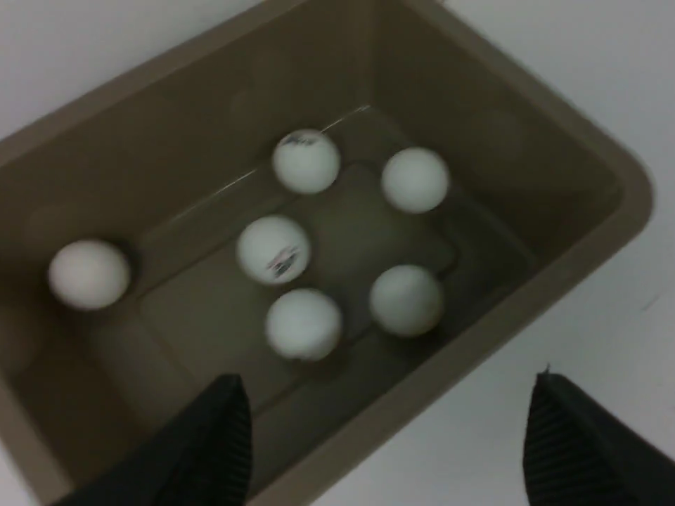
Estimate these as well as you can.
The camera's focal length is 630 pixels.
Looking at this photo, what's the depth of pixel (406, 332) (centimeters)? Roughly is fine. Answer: Around 33 cm.
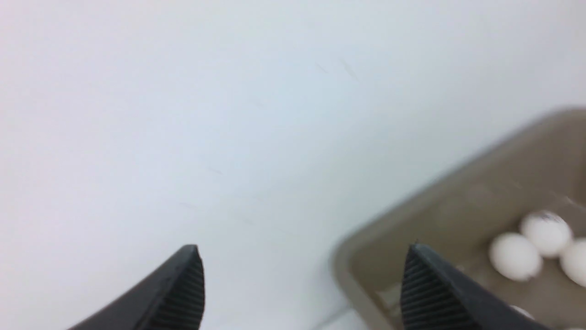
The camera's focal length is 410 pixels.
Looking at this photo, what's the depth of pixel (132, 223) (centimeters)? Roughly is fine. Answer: Around 22 cm.
